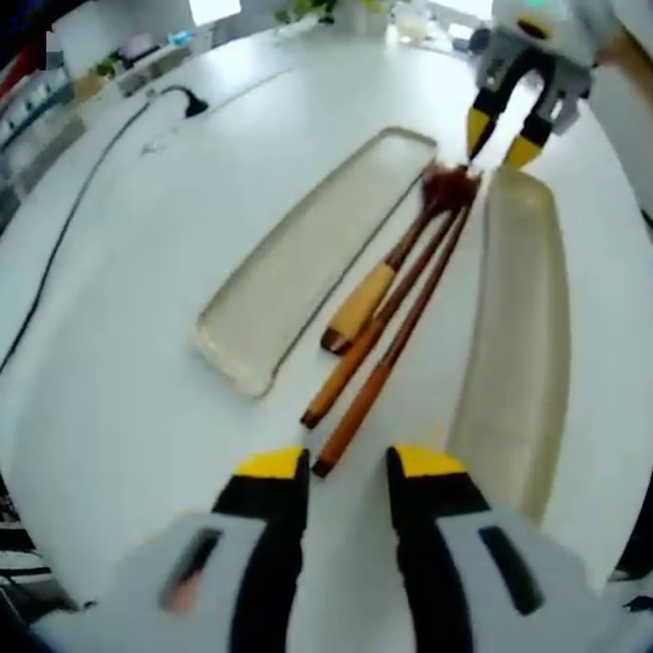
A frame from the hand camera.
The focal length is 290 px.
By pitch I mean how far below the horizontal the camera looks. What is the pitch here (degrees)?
67
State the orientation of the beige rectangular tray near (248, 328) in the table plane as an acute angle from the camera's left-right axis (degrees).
57
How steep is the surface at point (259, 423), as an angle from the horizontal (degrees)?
0
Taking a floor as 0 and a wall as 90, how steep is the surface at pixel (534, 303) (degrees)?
1
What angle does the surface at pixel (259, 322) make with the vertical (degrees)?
89
